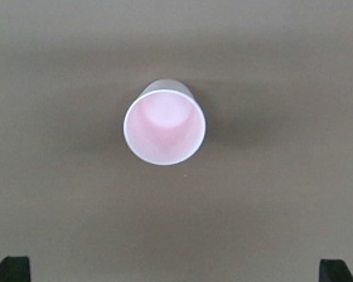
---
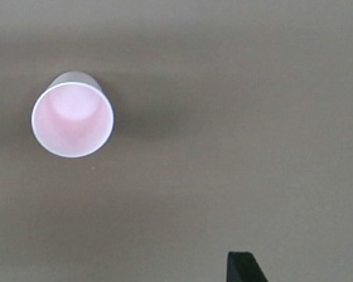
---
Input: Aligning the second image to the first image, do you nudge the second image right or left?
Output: Right
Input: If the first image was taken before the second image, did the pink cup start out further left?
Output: No
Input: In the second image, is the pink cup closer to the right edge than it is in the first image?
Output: No
